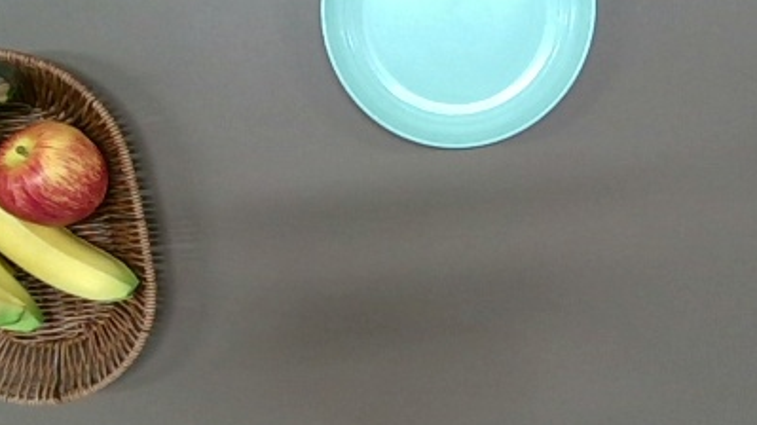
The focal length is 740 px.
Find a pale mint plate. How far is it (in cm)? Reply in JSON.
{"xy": [456, 6], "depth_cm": 54.6}
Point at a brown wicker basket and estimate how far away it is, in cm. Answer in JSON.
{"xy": [78, 357], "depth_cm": 59.1}
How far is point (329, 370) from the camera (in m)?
0.61
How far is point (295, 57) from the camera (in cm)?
55.6
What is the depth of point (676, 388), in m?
0.62
